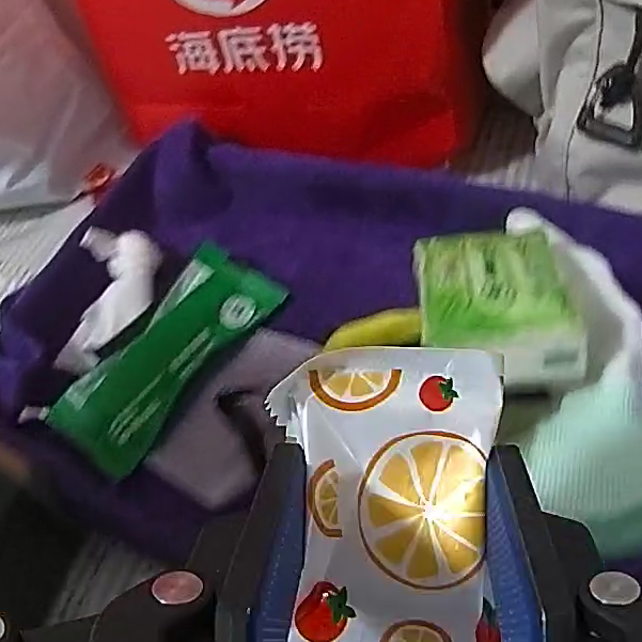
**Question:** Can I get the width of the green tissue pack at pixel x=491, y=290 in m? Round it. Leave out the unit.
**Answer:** 0.05

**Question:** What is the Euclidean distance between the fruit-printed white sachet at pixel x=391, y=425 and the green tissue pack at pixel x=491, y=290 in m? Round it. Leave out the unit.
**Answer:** 0.11

